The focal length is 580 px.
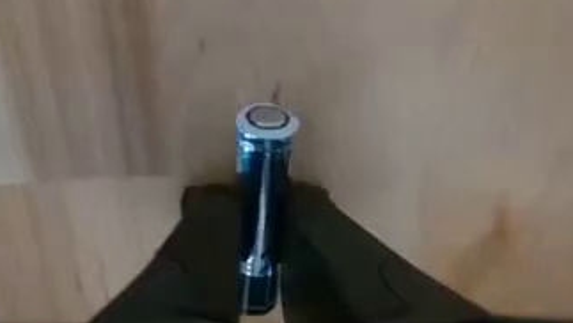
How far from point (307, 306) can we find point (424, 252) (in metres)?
0.027

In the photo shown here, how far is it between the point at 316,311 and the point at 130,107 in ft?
0.122

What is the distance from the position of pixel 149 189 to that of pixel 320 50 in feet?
0.107

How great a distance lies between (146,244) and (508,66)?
5.9 centimetres

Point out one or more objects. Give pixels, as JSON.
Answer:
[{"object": "single battery", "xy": [259, 174]}]

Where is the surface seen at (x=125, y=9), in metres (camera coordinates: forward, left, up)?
(0.068, 0.020, 0.019)

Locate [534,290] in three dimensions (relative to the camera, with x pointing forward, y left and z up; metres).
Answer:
(0.110, -0.043, -0.022)

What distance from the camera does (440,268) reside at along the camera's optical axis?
0.342 ft

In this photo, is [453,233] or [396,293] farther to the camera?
[453,233]

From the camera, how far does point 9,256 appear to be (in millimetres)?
91

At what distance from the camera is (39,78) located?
0.072m

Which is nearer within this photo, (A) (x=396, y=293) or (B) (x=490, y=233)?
(A) (x=396, y=293)

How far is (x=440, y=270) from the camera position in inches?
4.12

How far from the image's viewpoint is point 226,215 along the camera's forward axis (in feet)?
0.279

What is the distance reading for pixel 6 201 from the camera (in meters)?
0.084

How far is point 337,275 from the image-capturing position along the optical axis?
7.2 cm

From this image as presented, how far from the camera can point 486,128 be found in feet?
0.284

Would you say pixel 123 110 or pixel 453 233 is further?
pixel 453 233
